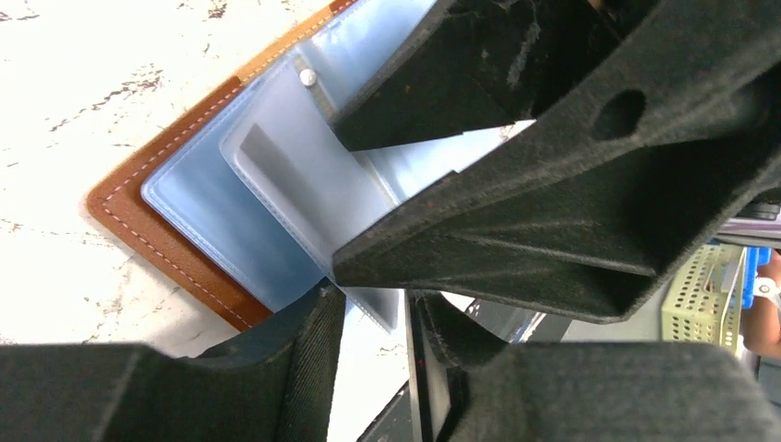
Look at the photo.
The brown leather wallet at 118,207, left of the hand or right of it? Confirmed: left.
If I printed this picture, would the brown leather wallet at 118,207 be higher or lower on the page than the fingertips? In the picture, the brown leather wallet at 118,207 appears higher than the fingertips.
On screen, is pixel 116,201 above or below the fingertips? In the image, pixel 116,201 is above the fingertips.
